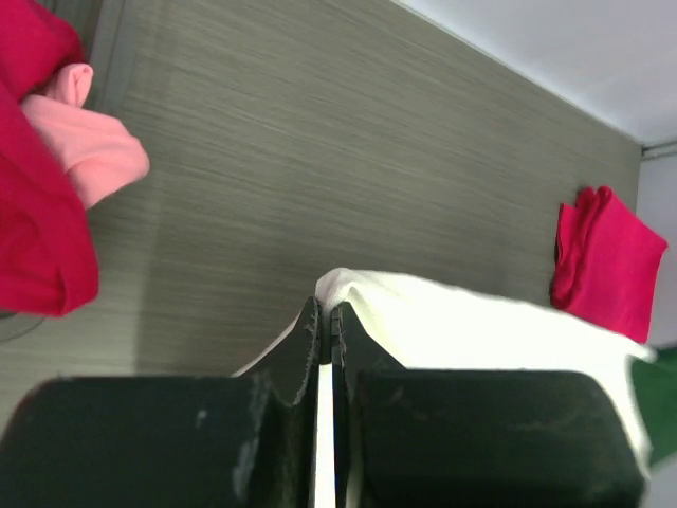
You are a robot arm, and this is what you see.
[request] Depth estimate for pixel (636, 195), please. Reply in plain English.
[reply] Pixel (636, 195) sits 78.0 centimetres from the camera.
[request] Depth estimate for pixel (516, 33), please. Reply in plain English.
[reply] Pixel (516, 33) sits 55.5 centimetres from the camera.
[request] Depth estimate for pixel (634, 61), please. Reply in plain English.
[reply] Pixel (634, 61) sits 57.7 centimetres from the camera.
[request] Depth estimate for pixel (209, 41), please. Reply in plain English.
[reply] Pixel (209, 41) sits 41.9 centimetres from the camera.
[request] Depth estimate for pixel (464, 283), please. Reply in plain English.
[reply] Pixel (464, 283) sits 57.2 centimetres from the camera.
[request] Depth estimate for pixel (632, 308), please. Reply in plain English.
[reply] Pixel (632, 308) sits 70.2 centimetres from the camera.
